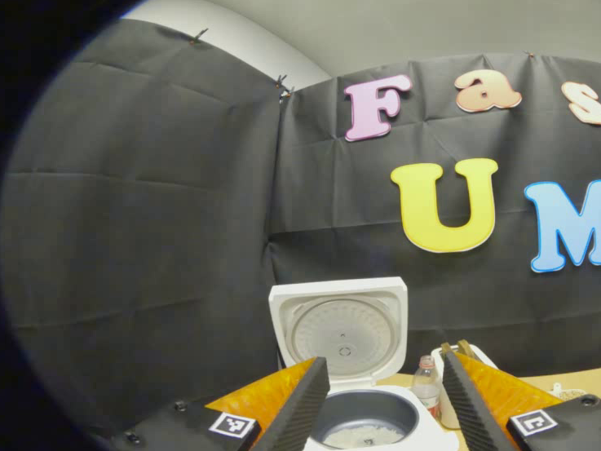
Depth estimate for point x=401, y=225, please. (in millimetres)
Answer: 823 mm
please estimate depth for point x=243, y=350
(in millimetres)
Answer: 892 mm
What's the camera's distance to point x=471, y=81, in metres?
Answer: 0.705 m
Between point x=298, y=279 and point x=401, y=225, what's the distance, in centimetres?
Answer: 47.8 cm
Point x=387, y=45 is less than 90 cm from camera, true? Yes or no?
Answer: No
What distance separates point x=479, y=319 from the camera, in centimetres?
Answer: 62.8 cm
